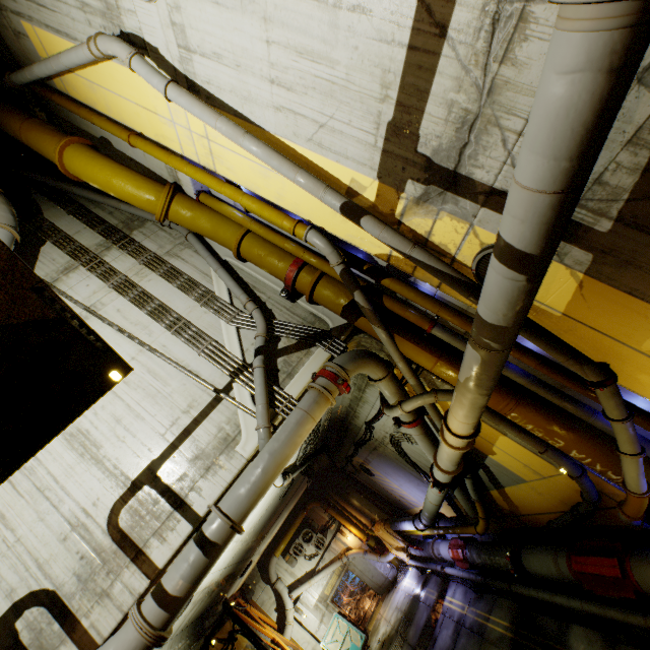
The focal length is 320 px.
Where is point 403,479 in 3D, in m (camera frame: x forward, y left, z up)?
(13.70, -3.32, -6.53)

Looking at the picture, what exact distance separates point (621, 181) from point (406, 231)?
94.6 inches

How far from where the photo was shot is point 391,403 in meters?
7.56

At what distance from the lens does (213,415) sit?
630 centimetres

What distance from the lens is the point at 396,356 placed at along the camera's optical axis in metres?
6.72

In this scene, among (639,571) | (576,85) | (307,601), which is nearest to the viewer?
(576,85)

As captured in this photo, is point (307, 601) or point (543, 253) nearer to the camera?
point (543, 253)

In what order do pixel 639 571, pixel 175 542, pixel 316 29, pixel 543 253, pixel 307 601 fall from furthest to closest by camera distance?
pixel 307 601, pixel 639 571, pixel 175 542, pixel 316 29, pixel 543 253

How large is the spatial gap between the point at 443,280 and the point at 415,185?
133 cm

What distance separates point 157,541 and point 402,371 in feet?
17.3

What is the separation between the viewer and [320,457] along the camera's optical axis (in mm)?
18453

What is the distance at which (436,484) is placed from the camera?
7.80 meters

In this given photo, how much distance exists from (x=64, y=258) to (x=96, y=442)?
506 centimetres

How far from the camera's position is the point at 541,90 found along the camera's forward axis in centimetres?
211

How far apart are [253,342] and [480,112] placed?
5645 mm

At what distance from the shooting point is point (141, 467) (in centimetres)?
574

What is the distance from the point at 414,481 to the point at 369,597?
13959mm

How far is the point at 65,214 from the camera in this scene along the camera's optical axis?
29.7 ft

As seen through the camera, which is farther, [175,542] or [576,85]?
[175,542]

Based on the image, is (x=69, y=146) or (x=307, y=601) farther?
(x=307, y=601)

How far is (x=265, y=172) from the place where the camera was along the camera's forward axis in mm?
5809

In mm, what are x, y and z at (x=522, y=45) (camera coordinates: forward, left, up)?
(2828, -1719, 2435)

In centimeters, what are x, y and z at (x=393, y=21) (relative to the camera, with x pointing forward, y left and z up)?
(325, -68, 303)
